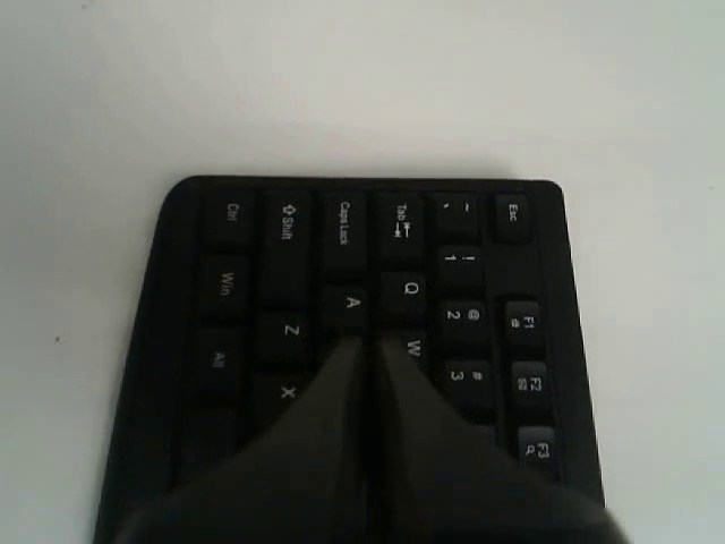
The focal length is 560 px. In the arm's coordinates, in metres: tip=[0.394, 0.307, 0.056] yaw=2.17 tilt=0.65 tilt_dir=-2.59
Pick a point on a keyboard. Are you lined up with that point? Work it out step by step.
Keyboard: at (267, 269)
Where the gripper would land if it went straight down: (355, 410)
Offset right in the picture ≈ -0.028 m
Offset up in the picture ≈ 0.042 m
Picture right, in the arm's axes = (cos(yaw), sin(yaw)) = (cos(2.17), sin(2.17)) = (-0.564, 0.826)
Picture up, in the arm's axes = (-sin(yaw), cos(yaw)) = (-0.826, -0.564)
Move = offset right · picture right + offset up · picture up = -0.028 · (-0.564, 0.826) + 0.042 · (-0.826, -0.564) = (-0.019, -0.047) m
New position = tip + move = (0.394, 0.307) + (-0.019, -0.047) = (0.375, 0.260) m
Distance to move = √((-0.019)² + (-0.047)²) = 0.051 m
Lined up (within 0.02 m)? 0.051 ≥ 0.02, so no
